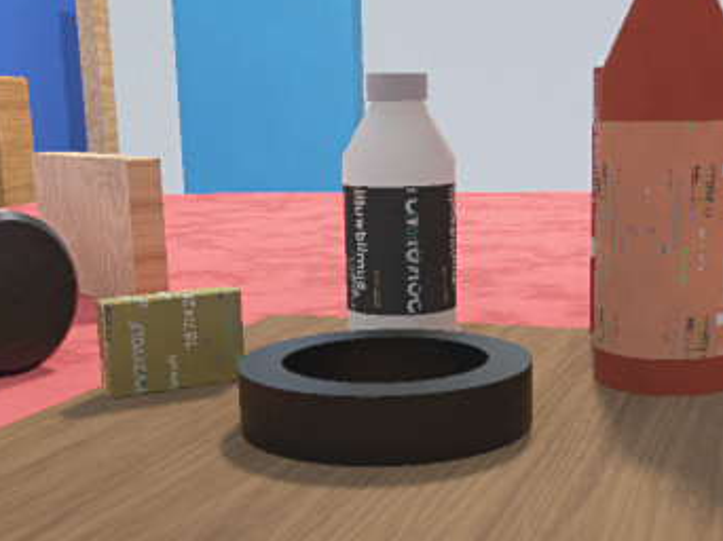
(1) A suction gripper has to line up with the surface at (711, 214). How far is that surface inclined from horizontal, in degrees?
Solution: 90 degrees.
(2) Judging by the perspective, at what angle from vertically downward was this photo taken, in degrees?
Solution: 82 degrees.
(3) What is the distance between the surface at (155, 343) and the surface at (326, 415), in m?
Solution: 0.13 metres.
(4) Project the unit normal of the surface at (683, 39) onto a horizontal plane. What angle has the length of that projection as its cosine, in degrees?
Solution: 25 degrees.
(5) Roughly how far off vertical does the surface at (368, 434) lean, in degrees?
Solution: 0 degrees.
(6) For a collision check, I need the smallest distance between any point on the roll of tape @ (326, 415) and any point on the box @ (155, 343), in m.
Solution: 0.04 metres.
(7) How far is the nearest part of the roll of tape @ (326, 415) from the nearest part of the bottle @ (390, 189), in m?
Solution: 0.07 metres.
